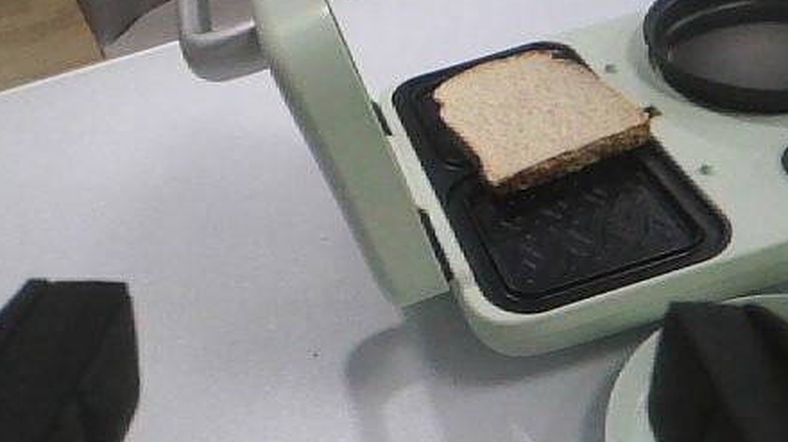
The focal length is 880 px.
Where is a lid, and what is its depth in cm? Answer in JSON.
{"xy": [298, 34], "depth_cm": 34.3}
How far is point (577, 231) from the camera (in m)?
0.487
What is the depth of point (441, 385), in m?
0.489
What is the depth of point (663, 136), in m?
0.532
